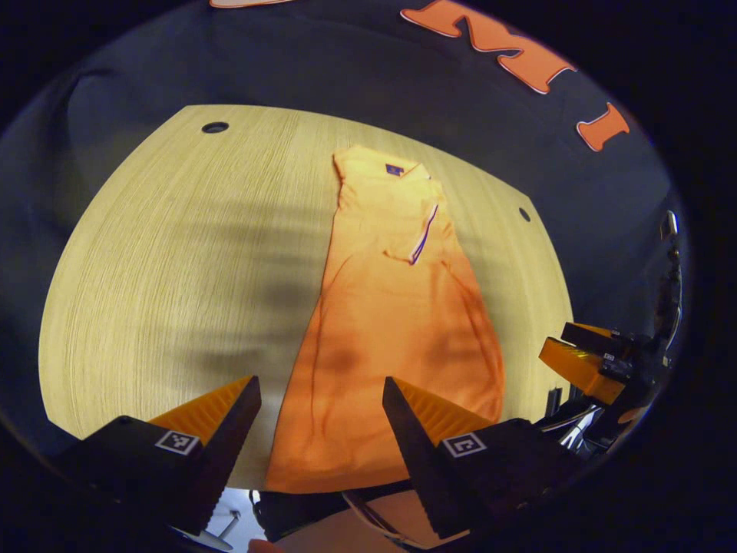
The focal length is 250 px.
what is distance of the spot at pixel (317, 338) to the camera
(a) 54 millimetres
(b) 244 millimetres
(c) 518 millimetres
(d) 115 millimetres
(b)
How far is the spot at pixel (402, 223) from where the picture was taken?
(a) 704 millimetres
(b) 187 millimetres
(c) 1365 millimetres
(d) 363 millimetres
(d)
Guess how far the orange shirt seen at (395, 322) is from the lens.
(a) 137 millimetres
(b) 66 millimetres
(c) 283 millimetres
(c)
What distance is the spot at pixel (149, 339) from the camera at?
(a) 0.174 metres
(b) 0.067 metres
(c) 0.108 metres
(a)
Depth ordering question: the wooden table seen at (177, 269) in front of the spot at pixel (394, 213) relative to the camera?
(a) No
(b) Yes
(b)
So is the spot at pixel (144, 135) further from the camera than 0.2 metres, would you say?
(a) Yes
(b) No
(a)
